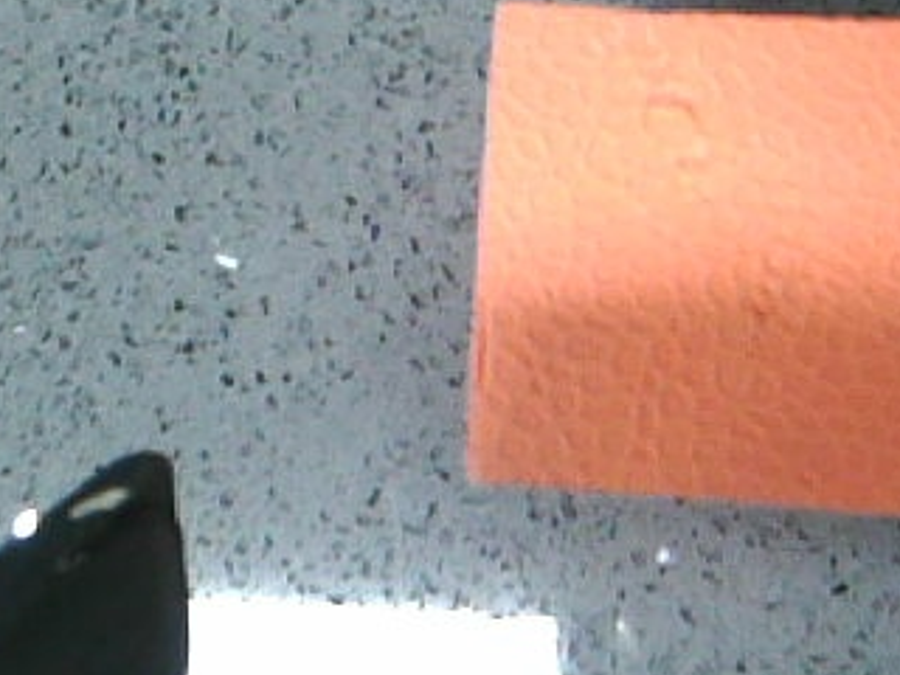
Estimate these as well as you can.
1. The orange block at pixel (724,209): how do the jaws need to move on all three axes to get there? Give it in mm. A rough figure will do. Format: JSON Positive means right and down and forward.
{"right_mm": 7, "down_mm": -6, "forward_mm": 60}
